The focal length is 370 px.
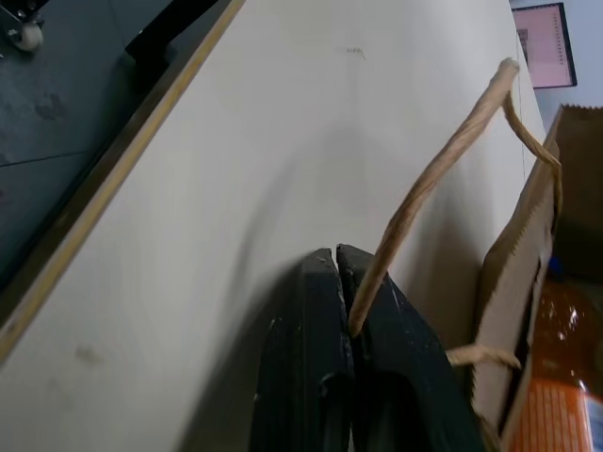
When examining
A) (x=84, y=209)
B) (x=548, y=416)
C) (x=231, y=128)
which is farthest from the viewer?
(x=548, y=416)

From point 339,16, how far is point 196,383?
0.123m

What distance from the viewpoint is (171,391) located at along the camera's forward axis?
7.0 centimetres

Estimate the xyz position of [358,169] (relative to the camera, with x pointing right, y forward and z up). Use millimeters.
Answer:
(21, 126, 19)

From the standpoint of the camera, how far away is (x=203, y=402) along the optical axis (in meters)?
0.074

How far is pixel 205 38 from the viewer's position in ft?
0.276

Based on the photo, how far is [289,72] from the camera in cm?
10.4

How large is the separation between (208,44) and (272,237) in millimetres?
48

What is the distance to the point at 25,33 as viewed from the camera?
0.715m

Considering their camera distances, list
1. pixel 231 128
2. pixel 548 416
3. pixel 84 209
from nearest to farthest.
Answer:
1. pixel 84 209
2. pixel 231 128
3. pixel 548 416

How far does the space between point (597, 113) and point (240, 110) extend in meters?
0.155

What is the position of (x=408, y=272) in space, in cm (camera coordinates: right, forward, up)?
(4.1, 13.5, -1.8)

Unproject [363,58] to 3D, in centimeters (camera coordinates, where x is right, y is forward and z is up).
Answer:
(2.4, 13.7, 6.2)

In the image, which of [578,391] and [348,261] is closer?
[348,261]

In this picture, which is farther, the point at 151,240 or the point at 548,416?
the point at 548,416

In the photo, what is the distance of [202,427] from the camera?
7.3 cm

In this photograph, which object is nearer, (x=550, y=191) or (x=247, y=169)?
(x=247, y=169)

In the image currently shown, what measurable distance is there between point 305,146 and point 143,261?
0.058 m

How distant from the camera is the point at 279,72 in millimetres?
101

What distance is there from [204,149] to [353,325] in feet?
0.156

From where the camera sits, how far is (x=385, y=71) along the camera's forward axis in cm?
15.1

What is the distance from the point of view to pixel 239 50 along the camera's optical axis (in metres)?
0.091
